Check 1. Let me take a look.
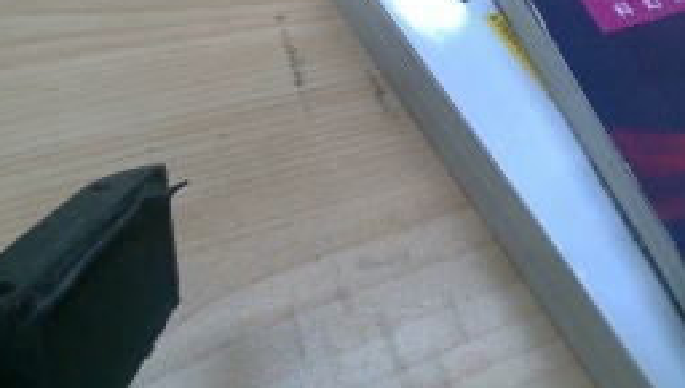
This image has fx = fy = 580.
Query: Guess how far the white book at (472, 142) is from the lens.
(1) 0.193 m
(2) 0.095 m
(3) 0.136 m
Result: 3
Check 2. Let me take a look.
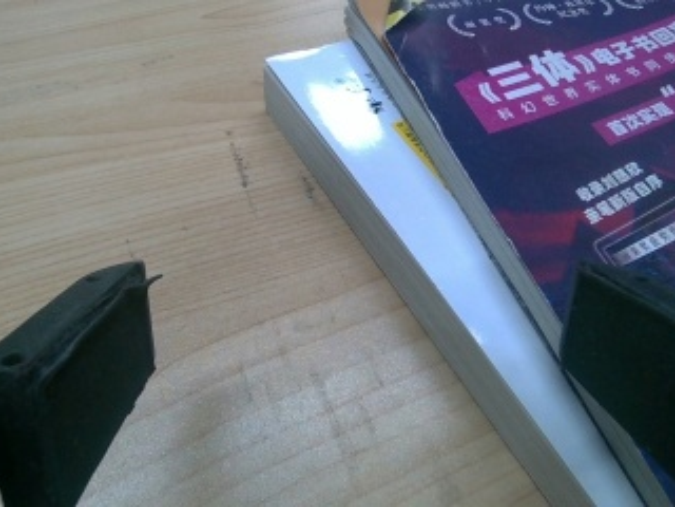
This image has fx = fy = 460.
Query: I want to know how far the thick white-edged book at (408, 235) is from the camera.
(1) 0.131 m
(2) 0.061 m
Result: 1
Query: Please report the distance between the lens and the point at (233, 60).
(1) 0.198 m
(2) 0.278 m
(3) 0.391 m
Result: 1
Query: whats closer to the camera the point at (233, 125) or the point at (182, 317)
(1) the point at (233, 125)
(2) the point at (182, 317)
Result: 2
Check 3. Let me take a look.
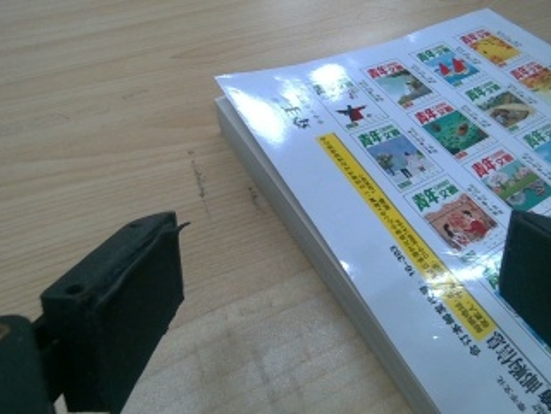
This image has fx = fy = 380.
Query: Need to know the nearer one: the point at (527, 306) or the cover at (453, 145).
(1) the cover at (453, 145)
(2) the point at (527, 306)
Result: 2
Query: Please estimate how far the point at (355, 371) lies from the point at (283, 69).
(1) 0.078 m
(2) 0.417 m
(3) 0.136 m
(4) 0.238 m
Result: 3
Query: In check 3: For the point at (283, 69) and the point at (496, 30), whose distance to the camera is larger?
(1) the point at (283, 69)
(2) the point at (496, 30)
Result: 2
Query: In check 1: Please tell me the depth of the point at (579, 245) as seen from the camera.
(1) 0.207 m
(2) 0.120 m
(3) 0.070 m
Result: 2
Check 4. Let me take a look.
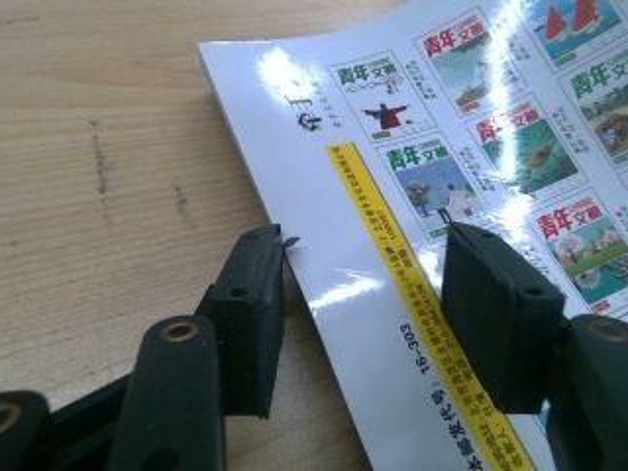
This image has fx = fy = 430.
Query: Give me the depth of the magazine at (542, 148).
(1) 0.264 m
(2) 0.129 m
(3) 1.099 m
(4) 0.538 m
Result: 2
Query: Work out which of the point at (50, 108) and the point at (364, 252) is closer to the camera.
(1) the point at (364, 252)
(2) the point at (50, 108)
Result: 1
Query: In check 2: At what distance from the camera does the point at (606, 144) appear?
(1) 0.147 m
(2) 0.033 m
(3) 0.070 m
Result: 1
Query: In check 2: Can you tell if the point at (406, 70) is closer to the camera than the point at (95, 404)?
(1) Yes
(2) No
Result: 2
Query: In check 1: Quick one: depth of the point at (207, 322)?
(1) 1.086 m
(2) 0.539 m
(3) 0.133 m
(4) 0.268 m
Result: 3
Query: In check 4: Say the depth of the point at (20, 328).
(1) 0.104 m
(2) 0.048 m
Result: 1
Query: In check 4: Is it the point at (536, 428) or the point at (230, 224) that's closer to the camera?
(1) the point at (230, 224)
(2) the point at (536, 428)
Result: 2
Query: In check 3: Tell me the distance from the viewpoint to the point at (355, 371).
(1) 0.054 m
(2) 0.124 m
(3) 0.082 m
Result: 2
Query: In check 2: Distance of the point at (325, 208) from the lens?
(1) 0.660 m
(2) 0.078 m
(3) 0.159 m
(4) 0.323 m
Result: 3
